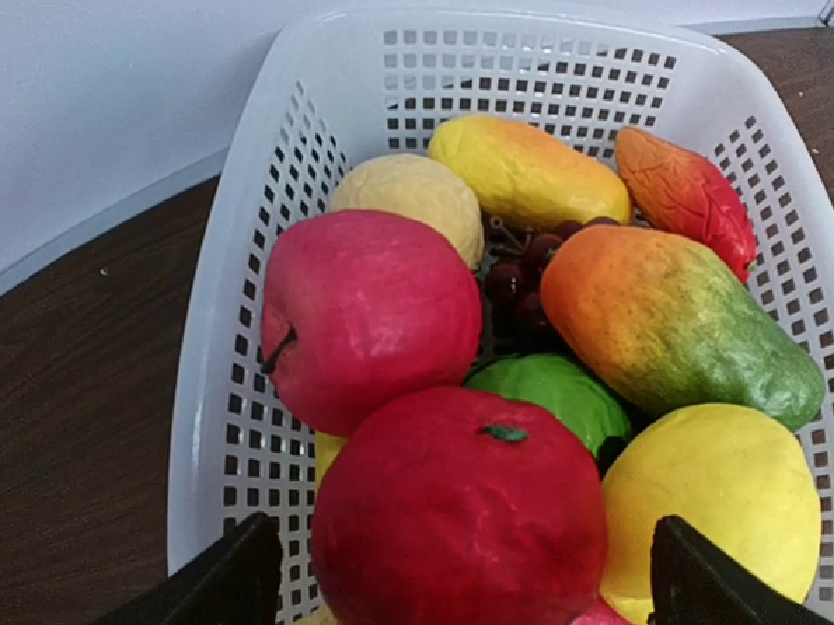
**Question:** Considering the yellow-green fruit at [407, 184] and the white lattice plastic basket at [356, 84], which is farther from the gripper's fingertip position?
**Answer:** the white lattice plastic basket

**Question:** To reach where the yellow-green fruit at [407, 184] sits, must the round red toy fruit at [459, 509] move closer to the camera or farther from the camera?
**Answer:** farther

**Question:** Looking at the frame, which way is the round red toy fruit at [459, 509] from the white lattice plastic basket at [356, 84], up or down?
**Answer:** down

